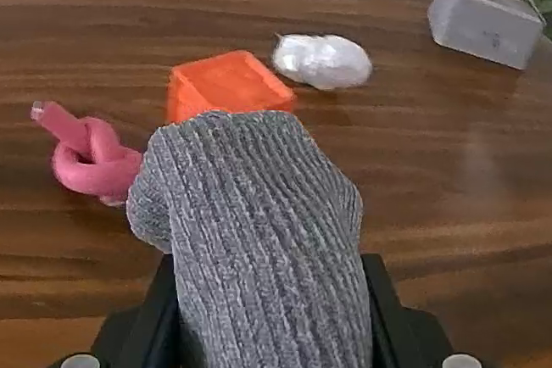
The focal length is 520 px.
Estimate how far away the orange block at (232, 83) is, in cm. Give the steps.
Actual size ≈ 6.4 cm
Opposite edges: (169, 90), (278, 79)
Size in pixels = √((278 - 169)² + (90 - 79)²) = 110 px
Distance = focal length · actual size / size in pixels = 520 · 6.4 / 110 = 30.3 cm
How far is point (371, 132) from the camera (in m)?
0.374
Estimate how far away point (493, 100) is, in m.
0.446
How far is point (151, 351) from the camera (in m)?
0.080
